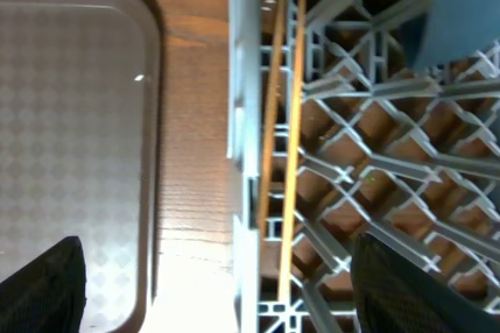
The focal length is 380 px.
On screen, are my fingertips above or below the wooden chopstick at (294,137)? below
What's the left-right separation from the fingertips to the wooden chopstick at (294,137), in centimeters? 5.6 centimeters right
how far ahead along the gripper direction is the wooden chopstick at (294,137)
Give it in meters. 0.186 meters
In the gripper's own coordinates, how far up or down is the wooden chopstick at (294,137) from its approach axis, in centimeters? 5.4 centimeters down
